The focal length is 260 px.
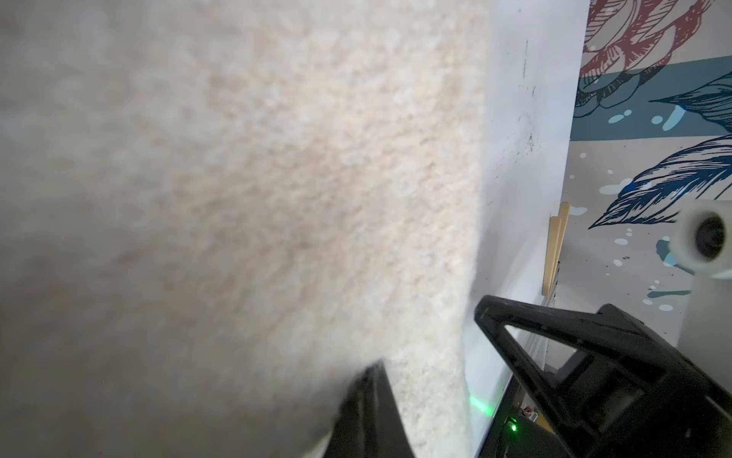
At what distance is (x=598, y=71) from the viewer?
1.213 ft

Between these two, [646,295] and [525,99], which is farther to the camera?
[646,295]

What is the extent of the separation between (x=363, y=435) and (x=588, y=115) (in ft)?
1.711

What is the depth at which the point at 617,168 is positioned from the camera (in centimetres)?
39.5

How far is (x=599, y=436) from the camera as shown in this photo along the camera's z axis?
0.123 metres

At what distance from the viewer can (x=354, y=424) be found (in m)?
0.064

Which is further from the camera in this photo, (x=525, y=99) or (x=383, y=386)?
(x=525, y=99)

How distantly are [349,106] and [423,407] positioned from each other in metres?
0.118

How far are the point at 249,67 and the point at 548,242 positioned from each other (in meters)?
0.420

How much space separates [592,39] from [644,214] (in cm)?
25.7

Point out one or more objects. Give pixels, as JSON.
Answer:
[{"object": "scarf", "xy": [237, 199]}]

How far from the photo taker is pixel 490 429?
0.973 ft

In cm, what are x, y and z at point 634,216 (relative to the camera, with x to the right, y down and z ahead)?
(42.5, -1.1, 40.2)

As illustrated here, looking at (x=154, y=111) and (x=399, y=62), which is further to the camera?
(x=399, y=62)

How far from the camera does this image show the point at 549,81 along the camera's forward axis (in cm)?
22.8

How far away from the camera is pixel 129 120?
0.137 ft

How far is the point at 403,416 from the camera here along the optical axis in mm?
104

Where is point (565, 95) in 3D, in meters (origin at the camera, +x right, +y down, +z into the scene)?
(0.222, -0.134, 0.283)
